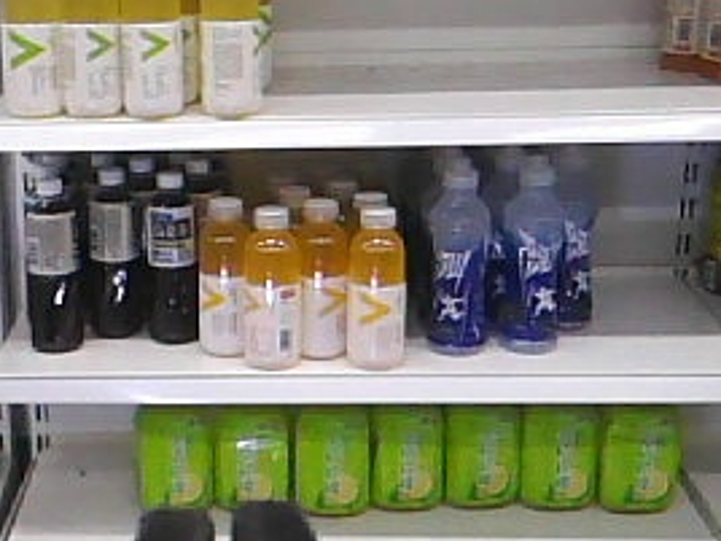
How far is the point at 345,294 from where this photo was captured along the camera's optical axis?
1531mm

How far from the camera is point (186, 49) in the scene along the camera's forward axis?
1430 millimetres

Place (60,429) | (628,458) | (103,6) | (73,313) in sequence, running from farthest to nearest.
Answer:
1. (60,429)
2. (628,458)
3. (73,313)
4. (103,6)

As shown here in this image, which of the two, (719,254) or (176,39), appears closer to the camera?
(176,39)

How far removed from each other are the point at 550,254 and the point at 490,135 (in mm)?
191

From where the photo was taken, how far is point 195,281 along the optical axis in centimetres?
157.4

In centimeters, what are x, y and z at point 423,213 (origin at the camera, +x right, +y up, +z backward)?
(7.2, 6.7, -158.4)

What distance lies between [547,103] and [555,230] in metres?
0.150

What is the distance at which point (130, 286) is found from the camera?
5.219 feet

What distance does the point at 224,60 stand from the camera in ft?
4.622

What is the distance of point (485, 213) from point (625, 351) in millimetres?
237

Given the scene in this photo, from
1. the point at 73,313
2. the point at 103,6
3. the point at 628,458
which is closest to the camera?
the point at 103,6

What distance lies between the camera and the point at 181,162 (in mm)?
1611

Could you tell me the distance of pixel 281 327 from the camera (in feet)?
4.982

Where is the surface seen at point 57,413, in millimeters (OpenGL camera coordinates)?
(-424, -200, -1834)

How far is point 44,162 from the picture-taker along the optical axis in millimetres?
1561

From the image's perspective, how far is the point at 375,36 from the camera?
1718 mm

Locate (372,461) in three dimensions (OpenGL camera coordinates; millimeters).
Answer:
(14, -248, -1738)

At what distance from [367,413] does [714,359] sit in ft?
1.353

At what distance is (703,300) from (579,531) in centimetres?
33.4

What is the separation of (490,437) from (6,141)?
0.706 m
